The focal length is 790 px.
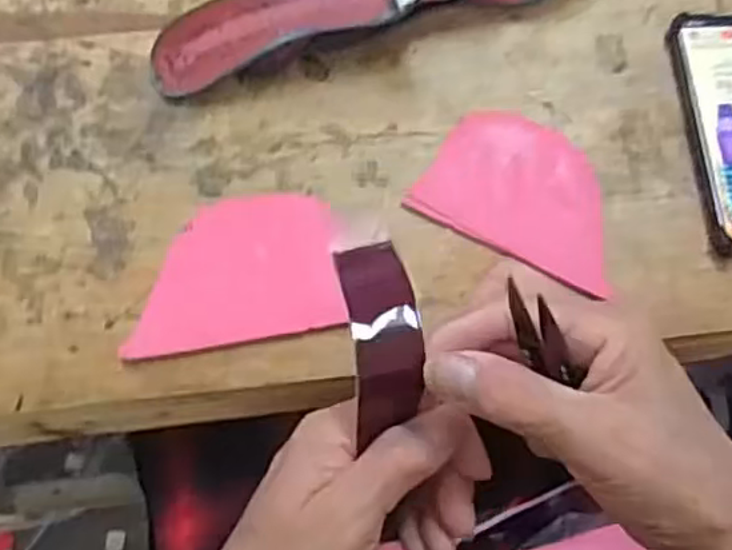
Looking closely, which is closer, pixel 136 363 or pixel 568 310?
pixel 568 310

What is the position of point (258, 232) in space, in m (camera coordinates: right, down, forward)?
(-0.061, -0.025, 0.459)

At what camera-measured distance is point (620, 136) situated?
489 millimetres

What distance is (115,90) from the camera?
1.629ft

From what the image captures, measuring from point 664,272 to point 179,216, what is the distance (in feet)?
0.94

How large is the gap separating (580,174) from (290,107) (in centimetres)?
18.4

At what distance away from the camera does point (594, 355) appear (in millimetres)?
274

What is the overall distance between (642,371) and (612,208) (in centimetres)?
22.8

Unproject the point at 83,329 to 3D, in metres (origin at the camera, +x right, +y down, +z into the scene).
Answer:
(-0.156, 0.029, 0.448)

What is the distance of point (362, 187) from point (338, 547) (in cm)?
24.9

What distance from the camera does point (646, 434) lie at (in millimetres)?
262

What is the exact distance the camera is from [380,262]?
1.011 feet

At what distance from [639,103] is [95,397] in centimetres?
36.9

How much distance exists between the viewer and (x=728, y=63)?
49.3cm

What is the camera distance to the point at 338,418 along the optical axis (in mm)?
300

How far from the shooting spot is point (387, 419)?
290mm

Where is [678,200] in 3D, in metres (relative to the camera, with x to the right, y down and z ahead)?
(0.191, -0.046, 0.476)

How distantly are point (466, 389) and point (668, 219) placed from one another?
0.26 m

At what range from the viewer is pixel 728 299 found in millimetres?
455
